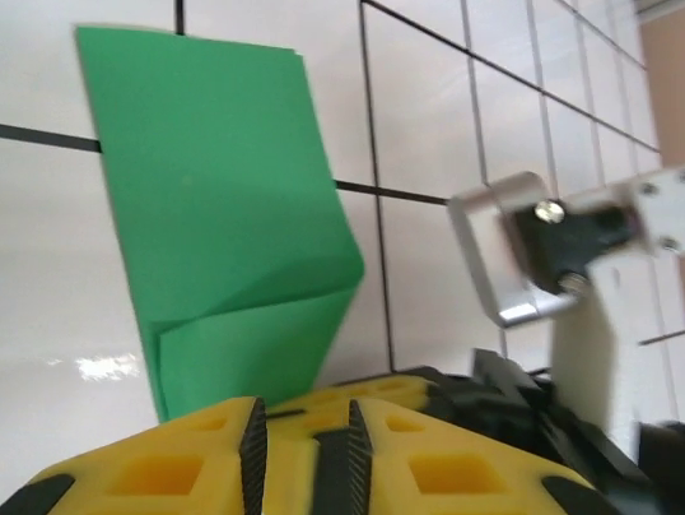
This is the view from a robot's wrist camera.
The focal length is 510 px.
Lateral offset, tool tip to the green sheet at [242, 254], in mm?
left by 23 millimetres
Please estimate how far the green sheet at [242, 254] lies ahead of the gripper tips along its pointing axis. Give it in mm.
92 millimetres
